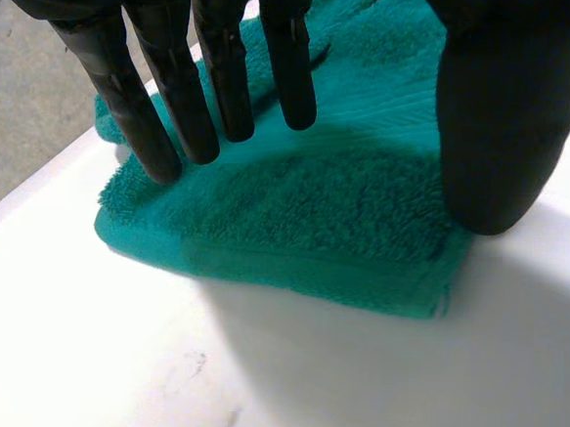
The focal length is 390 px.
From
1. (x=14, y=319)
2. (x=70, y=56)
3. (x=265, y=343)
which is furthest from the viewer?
(x=70, y=56)

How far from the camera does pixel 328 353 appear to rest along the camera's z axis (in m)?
0.101

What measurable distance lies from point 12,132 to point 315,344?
2.008 feet

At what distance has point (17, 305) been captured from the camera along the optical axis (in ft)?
0.747

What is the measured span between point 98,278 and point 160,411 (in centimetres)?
10.1

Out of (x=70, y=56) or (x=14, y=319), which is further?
(x=70, y=56)

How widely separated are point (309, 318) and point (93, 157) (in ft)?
1.182

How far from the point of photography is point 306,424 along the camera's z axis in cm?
9.0

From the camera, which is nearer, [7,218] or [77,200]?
[77,200]

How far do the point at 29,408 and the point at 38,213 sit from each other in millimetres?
258

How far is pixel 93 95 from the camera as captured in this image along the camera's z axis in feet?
1.896

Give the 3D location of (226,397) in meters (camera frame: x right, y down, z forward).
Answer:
(-0.016, 0.051, 0.106)

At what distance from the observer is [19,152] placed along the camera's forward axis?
55.7 centimetres

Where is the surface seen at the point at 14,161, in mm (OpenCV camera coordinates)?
(-397, -76, 558)

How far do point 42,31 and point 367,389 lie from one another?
0.629m

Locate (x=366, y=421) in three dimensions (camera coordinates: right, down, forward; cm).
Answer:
(1.8, 4.7, 8.5)

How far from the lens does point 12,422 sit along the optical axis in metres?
0.149

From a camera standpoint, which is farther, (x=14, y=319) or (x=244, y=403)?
(x=14, y=319)

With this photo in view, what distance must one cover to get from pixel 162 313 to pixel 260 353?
2.09 inches

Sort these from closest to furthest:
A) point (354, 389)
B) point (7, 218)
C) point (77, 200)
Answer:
point (354, 389) < point (77, 200) < point (7, 218)

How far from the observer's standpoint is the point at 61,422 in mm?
133

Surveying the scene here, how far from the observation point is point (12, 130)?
21.41 inches

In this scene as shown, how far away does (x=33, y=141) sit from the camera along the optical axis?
561 mm
